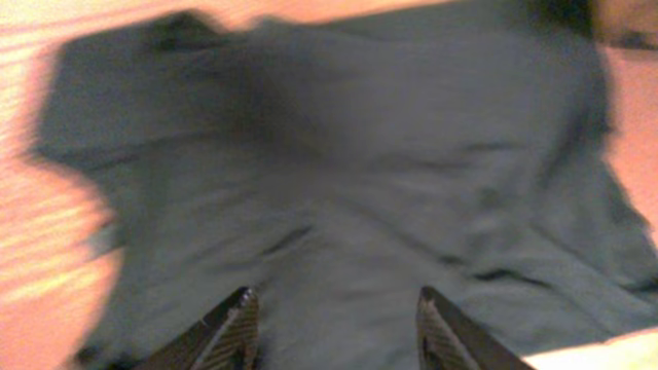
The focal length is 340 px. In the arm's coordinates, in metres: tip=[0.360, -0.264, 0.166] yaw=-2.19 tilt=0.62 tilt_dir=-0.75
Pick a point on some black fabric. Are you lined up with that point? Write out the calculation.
Black fabric: at (339, 163)
Going straight down, the gripper lands at: (310, 262)
Offset right in the picture ≈ 0.024 m
Offset up in the picture ≈ 0.082 m
Picture right, in the arm's axes = (cos(yaw), sin(yaw)) = (cos(-2.19), sin(-2.19)) = (-0.580, -0.814)
Picture up, in the arm's axes = (-sin(yaw), cos(yaw)) = (0.814, -0.580)
Move = offset right * picture right + offset up * picture up = 0.024 * (-0.580, -0.814) + 0.082 * (0.814, -0.580) = (0.053, -0.067) m
Target = tip + move = (0.360, -0.264) + (0.053, -0.067) = (0.413, -0.331) m
Length of the move = sqrt(0.053^2 + (-0.067)^2) = 0.085 m
Lined up (within 0.02 m)? 0.085 >= 0.02, so no
